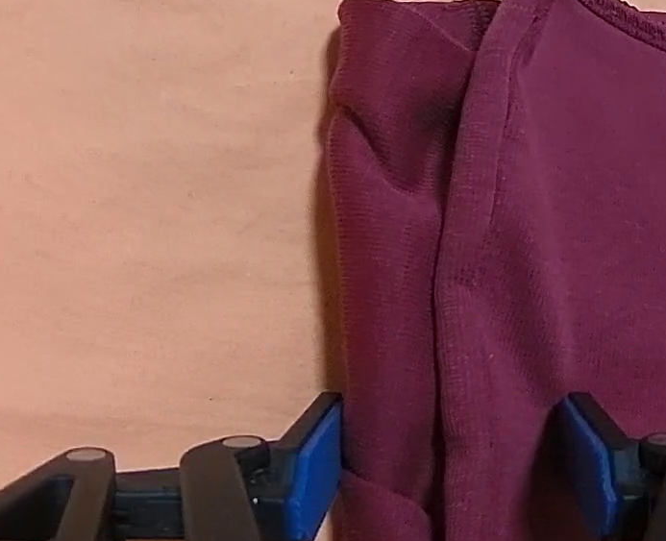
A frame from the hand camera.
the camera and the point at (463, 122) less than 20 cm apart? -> yep
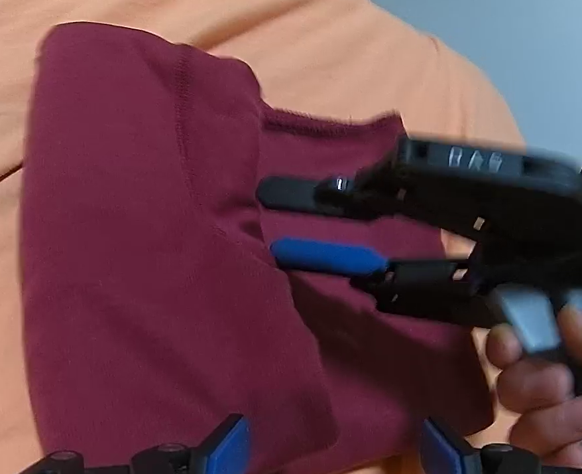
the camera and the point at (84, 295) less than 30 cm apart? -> yep
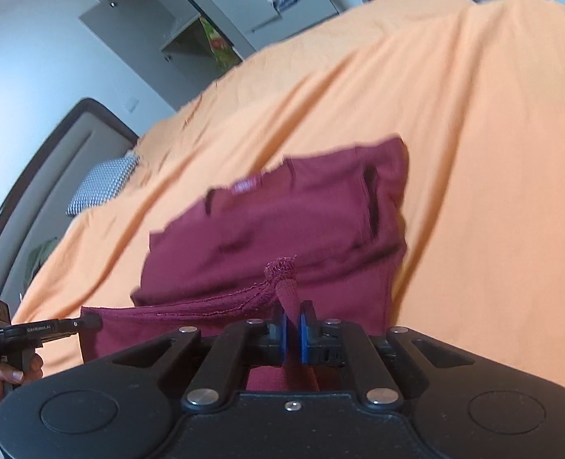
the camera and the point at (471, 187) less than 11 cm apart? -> nope
